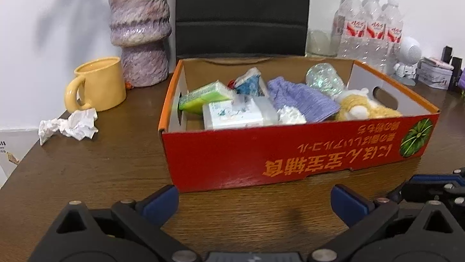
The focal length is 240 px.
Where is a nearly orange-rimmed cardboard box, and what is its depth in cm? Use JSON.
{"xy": [221, 159], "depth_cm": 20.3}
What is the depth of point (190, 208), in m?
0.205
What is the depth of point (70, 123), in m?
0.290
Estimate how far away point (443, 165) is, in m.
0.263
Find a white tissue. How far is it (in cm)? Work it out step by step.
Location: (289, 114)
Edges: (278, 114), (302, 114)
Apparent size = 302 - 278 = 24 px
Physical size ≈ 3.0 cm
Distance from the camera = focal length · physical size / apparent size = 240 · 3.0 / 24 = 30.0 cm
